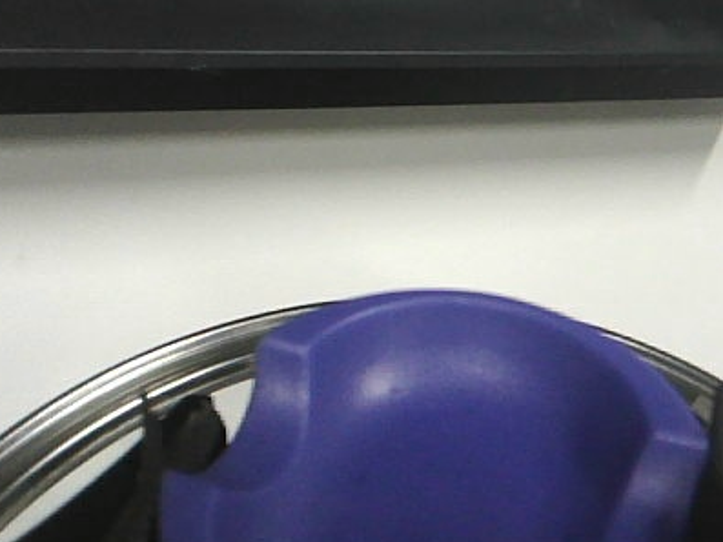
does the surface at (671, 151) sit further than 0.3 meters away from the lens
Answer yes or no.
Yes

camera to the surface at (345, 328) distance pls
Its depth is about 11.4 centimeters.

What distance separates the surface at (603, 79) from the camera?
Maybe 37.4 centimeters.

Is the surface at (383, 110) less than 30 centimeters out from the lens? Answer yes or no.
No

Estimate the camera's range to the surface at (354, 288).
Somewhere near 44.4 centimeters.

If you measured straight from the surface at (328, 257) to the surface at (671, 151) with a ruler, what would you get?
Somewhere around 20.5 centimeters.

